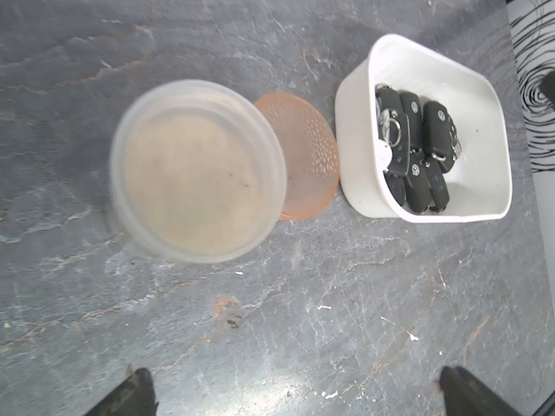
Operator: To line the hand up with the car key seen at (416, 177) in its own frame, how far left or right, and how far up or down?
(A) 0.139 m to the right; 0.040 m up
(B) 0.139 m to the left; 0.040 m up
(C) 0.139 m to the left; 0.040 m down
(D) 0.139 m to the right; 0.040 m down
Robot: D
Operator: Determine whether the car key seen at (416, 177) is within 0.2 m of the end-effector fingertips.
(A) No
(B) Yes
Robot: A
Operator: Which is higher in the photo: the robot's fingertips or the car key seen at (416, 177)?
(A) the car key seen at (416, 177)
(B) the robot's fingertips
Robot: A
